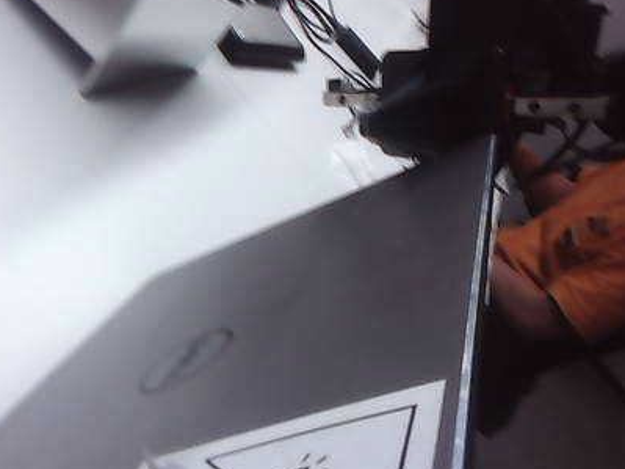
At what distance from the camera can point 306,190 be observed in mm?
729

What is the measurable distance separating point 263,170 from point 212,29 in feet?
0.455

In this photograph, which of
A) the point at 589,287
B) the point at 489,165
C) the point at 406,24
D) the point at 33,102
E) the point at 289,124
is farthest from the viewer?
the point at 406,24

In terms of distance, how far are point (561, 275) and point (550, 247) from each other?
0.225ft

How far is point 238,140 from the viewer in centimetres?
67.8

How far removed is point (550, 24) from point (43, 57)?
1.151 feet

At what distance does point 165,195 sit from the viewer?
532 millimetres

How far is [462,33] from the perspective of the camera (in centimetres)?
39.6

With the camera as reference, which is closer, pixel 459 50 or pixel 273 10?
pixel 459 50

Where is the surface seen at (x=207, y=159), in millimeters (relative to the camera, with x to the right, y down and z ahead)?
(-91, -65, 613)

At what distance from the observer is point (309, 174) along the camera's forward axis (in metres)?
0.757

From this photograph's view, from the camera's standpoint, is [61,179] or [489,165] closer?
[489,165]

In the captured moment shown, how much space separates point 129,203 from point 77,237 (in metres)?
0.066

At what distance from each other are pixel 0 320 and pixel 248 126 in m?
0.402

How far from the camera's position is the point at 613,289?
116.1 cm

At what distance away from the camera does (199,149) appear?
0.612 metres

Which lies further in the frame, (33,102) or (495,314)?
(495,314)

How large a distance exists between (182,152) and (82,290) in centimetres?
20.6

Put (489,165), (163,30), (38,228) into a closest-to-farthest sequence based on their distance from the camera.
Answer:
(489,165) → (38,228) → (163,30)

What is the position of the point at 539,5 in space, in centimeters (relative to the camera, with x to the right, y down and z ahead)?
(12.9, -13.0, 41.4)

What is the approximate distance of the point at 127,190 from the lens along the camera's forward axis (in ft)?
1.646

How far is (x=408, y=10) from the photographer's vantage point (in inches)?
65.82

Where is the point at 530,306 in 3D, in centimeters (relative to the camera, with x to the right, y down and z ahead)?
(36.1, 12.0, 121.1)
